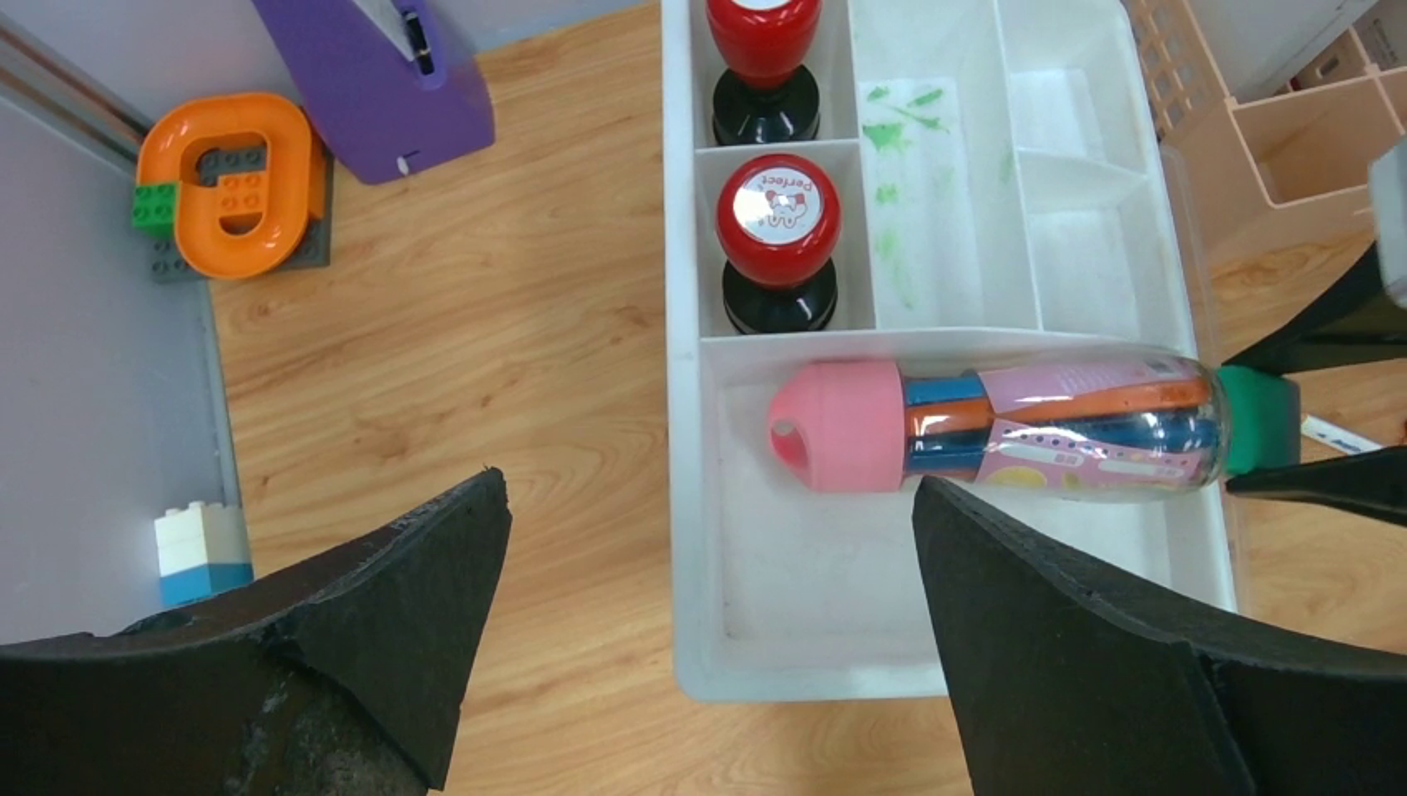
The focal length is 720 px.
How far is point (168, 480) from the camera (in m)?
0.48
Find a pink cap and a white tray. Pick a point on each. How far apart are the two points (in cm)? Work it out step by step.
Pink cap: at (837, 407), depth ~ 21.6 cm
White tray: at (1012, 261), depth ~ 24.7 cm
Difference in the image plane ~ 8.3 cm
Depth difference = 24.7 - 21.6 = 3.1 cm
Total distance = sqrt(difference in the image plane**2 + depth difference**2) = sqrt(8.3**2 + 3.1**2) = 8.9 cm
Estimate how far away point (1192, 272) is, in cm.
46.9
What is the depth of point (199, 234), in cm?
49.1
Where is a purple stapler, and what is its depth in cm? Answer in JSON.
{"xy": [389, 82], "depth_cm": 44.8}
